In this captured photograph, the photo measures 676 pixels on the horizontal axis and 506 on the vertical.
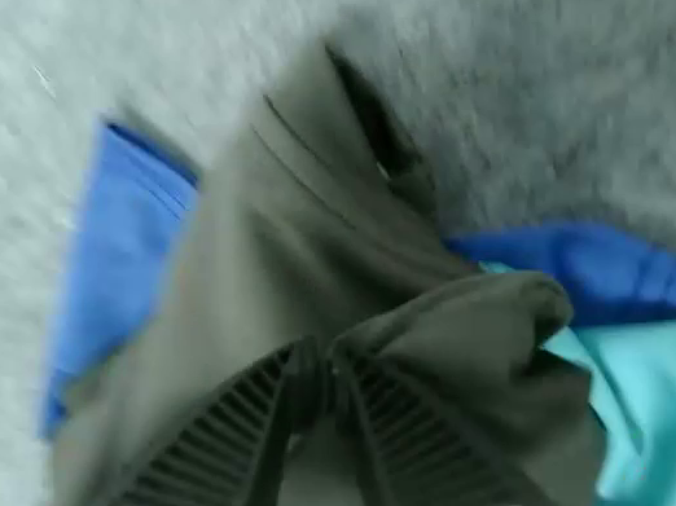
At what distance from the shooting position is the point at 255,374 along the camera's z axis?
115mm

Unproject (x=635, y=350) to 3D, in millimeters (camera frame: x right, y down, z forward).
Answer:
(71, 23, 138)

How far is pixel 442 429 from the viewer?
9.8 centimetres

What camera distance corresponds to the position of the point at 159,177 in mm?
208

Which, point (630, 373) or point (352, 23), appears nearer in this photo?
point (630, 373)

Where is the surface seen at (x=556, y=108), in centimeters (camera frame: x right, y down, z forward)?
(5.9, -3.9, 15.6)

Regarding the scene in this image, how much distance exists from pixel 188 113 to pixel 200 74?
1.4cm

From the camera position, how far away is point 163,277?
218 millimetres

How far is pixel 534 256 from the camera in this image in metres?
0.150

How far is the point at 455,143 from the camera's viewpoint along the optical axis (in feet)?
0.557

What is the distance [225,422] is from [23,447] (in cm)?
23.1

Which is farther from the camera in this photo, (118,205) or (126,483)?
(118,205)

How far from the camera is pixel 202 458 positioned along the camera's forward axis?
0.304 feet

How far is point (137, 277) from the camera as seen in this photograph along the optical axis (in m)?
0.221

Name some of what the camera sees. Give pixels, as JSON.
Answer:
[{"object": "dark olive shirt", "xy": [330, 240]}]

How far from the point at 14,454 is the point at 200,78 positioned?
207 millimetres

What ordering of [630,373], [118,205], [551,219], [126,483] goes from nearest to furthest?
[126,483], [630,373], [551,219], [118,205]

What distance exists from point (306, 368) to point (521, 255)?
6.7 cm
